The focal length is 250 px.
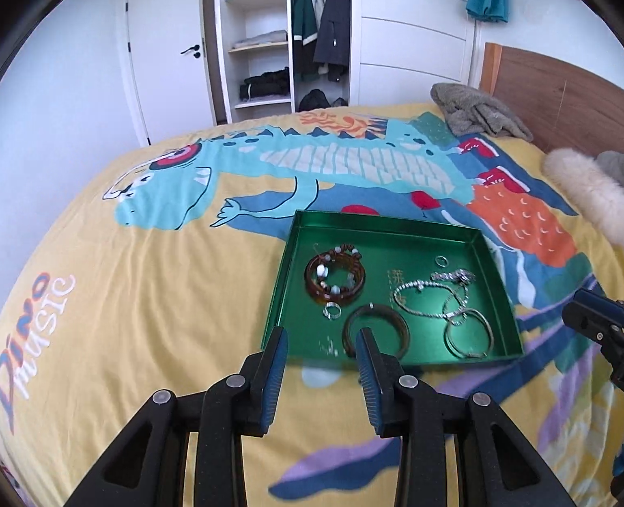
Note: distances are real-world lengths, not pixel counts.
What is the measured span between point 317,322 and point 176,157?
0.711 meters

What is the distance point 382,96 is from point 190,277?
138.4cm

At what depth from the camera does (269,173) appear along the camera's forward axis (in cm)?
51.7

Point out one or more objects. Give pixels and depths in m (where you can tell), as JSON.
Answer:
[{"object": "green tray", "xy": [397, 231], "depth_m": 0.368}, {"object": "open wardrobe", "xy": [275, 52]}, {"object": "brown beaded bracelet", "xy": [336, 278]}, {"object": "bed", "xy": [153, 295], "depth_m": 0.302}, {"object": "dark bangle", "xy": [376, 329]}, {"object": "small silver ring", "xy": [332, 311]}]

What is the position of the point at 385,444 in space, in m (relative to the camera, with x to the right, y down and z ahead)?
(0.067, 0.177, 0.176)

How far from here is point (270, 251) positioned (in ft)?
1.156

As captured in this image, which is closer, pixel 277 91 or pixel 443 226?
pixel 443 226

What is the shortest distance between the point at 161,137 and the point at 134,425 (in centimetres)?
242.2

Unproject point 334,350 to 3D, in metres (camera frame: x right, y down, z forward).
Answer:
(0.024, 0.102, 0.251)

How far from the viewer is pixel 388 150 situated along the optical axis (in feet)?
1.923

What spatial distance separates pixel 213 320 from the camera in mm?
279

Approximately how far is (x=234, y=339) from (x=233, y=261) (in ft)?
0.397

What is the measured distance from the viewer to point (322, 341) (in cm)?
25.9

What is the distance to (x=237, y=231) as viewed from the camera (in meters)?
0.386

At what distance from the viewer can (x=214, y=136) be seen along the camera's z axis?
0.794 m

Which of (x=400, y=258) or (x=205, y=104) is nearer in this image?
(x=400, y=258)

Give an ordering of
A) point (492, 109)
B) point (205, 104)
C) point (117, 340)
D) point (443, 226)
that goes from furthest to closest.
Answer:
point (205, 104), point (492, 109), point (443, 226), point (117, 340)

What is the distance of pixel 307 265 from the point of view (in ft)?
1.047
